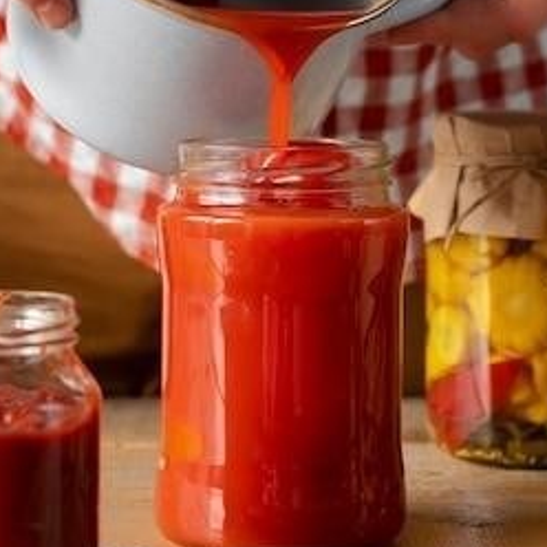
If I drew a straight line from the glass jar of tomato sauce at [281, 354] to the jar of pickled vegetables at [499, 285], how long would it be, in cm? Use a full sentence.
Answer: The glass jar of tomato sauce at [281, 354] and the jar of pickled vegetables at [499, 285] are 16.9 centimeters apart.
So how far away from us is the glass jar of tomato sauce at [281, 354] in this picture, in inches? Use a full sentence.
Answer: The glass jar of tomato sauce at [281, 354] lies at roughly 41.6 inches from the camera.
